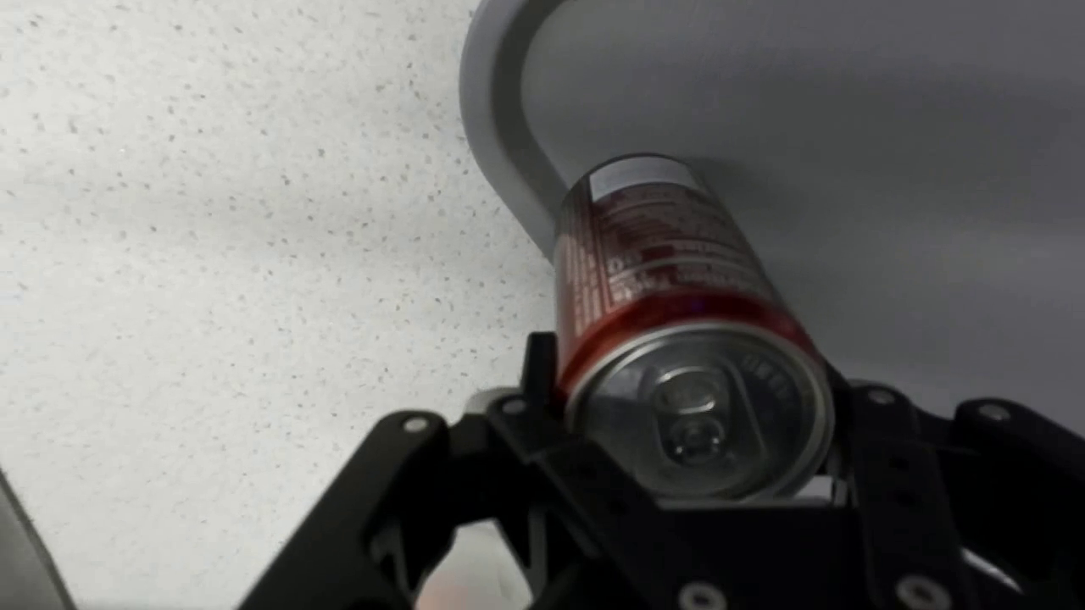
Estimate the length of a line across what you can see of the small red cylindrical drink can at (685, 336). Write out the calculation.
Real span ≈ 5.3 cm
Edges: (564, 414), (770, 282)
Span in pixels = √((770 - 564)² + (414 - 282)²) = 245 px
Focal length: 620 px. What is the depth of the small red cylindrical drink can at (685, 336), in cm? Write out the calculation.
Distance from the camera = focal length · real span / span in pixels = 620 · 5.3 / 245 = 13.4 cm
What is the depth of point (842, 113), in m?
0.23
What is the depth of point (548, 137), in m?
0.23
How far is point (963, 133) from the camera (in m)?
0.23
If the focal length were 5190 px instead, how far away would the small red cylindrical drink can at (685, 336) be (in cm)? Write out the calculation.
Distance from the camera = focal length · real span / span in pixels = 5190 · 5.3 / 245 = 112.3 cm
